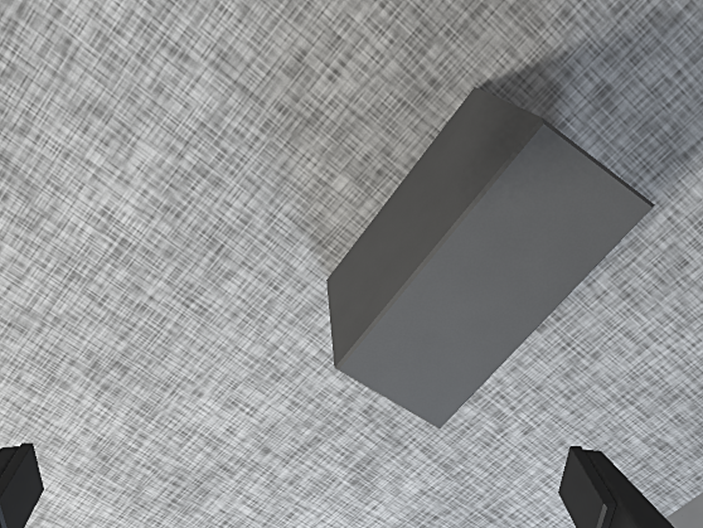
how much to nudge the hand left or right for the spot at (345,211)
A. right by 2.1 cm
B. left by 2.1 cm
A.
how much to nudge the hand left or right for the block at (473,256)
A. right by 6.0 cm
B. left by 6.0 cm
A.
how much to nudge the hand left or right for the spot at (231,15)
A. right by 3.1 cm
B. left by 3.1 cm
B.
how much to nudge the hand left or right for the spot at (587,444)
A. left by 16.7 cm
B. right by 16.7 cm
B.
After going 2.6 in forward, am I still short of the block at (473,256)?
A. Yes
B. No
A.
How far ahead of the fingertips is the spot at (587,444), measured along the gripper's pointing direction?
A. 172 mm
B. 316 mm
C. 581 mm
A.
